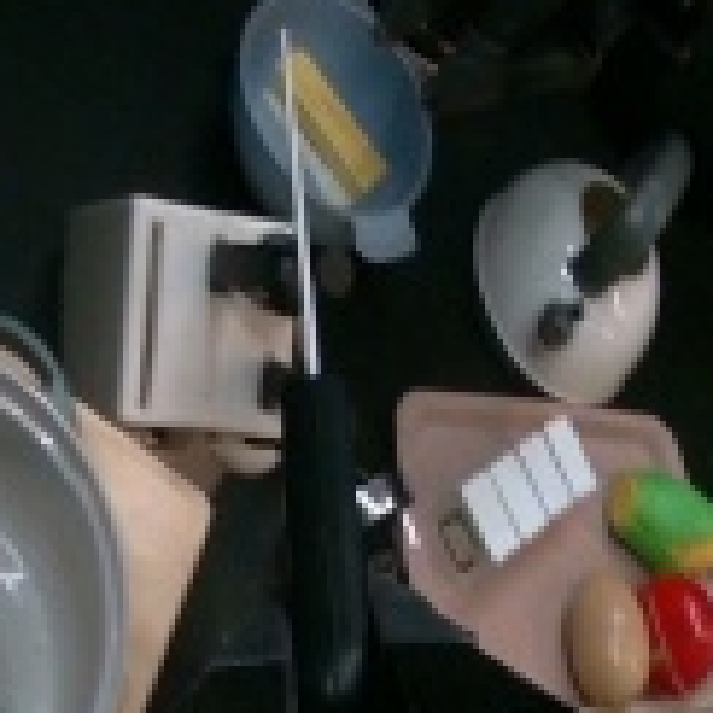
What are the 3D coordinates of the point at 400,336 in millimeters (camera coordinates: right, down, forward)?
(25, -8, 543)

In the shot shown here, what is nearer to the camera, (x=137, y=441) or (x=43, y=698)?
(x=43, y=698)

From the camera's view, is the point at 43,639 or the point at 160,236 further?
the point at 160,236

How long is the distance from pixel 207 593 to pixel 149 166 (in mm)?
181

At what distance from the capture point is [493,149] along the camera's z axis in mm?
635

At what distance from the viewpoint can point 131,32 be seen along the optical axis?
0.530 meters

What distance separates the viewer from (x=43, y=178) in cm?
47.1

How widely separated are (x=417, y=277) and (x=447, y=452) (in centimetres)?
8.7

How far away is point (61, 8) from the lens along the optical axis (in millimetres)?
512

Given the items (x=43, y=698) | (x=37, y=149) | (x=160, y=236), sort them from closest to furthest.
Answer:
(x=43, y=698) < (x=160, y=236) < (x=37, y=149)

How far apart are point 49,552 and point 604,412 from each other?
15.57 inches

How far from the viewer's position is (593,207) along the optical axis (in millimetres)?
557

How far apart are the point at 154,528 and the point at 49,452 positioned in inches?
2.54

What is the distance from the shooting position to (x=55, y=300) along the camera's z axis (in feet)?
1.476

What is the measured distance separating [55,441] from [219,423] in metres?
0.098

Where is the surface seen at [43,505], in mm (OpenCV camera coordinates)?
(-95, 34, 272)

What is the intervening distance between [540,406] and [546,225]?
0.080 m

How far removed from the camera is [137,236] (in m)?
0.331

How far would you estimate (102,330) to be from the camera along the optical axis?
358 millimetres

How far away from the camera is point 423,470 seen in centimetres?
51.4

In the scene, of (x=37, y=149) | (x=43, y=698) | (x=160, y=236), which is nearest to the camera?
(x=43, y=698)

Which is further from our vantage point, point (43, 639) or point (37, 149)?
point (37, 149)

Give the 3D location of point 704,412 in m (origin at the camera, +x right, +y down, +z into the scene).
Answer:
(0.236, 0.030, 0.638)
